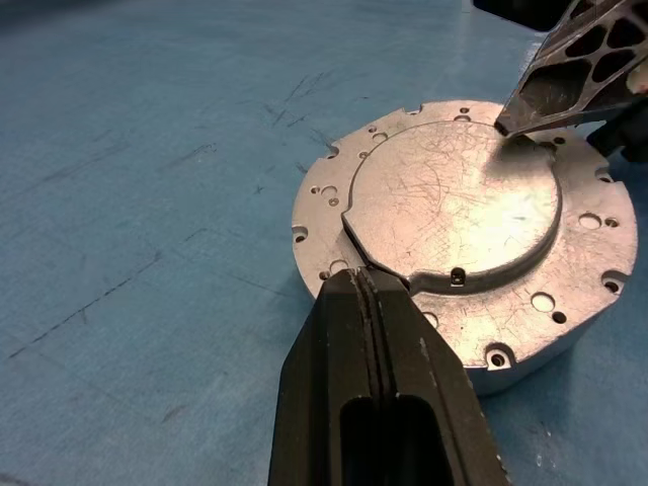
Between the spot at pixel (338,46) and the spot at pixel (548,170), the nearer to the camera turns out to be the spot at pixel (548,170).
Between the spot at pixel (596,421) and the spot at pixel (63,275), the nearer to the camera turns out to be the spot at pixel (596,421).
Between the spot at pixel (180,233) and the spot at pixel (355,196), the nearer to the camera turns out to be the spot at pixel (355,196).
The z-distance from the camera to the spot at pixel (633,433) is 11 cm.
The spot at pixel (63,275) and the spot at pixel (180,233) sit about 5 cm from each other.
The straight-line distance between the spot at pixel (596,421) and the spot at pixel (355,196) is 9 cm.
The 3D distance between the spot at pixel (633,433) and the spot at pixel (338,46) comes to 30 cm.
